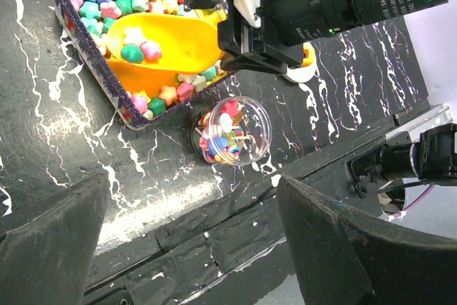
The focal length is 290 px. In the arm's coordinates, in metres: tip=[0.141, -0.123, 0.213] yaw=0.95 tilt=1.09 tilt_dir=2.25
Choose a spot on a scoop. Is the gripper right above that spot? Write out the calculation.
Scoop: pixel (184, 35)
Where the gripper would land: (112, 186)
Error right in the image: about 0.060 m
Error up in the image: about 0.167 m
Image right, in the arm's axes = (cos(yaw), sin(yaw)) = (cos(0.95), sin(0.95)) = (0.582, 0.813)
Image up, in the arm's axes = (-sin(yaw), cos(yaw)) = (-0.813, 0.582)
Move = error right * image right + error up * image up = 0.060 * (0.582, 0.813) + 0.167 * (-0.813, 0.582) = (-0.101, 0.146) m
New position = tip + move = (0.141, -0.123) + (-0.101, 0.146) = (0.040, 0.023) m
Distance to move = sqrt((-0.101)^2 + 0.146^2) = 0.178 m
Lined up (within 0.02 m)? 0.178 >= 0.02, so no
